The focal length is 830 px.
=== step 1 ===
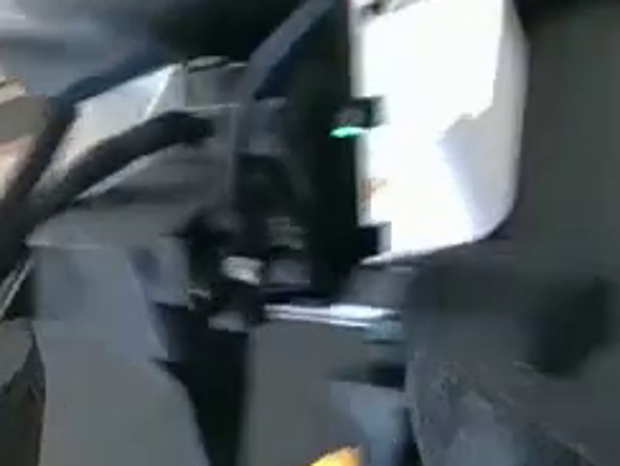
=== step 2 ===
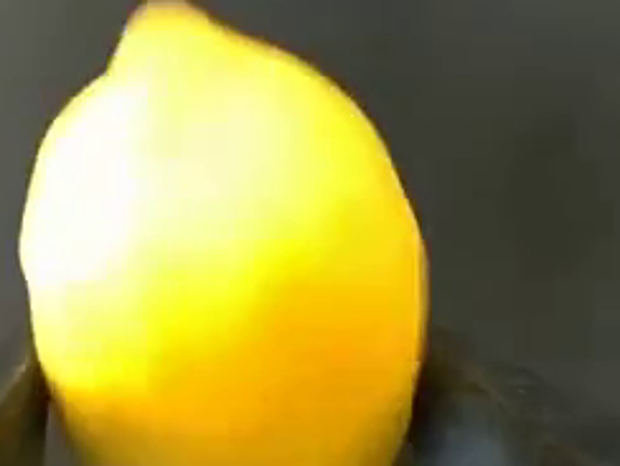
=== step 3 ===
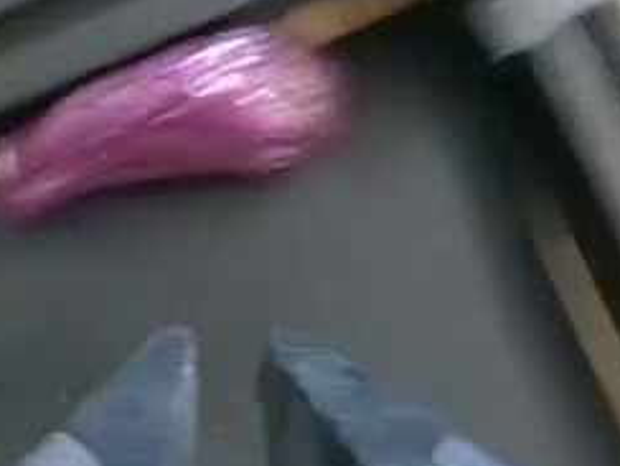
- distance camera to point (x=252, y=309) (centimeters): 14
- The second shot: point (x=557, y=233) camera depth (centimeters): 14
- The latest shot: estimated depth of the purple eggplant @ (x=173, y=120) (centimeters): 12
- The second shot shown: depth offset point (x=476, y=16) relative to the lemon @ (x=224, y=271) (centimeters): 8
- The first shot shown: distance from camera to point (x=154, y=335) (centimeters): 20
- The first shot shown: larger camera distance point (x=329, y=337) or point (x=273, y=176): point (x=329, y=337)
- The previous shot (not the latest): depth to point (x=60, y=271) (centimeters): 8
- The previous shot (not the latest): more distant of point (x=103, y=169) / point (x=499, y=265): point (x=499, y=265)
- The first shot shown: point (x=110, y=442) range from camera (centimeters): 49
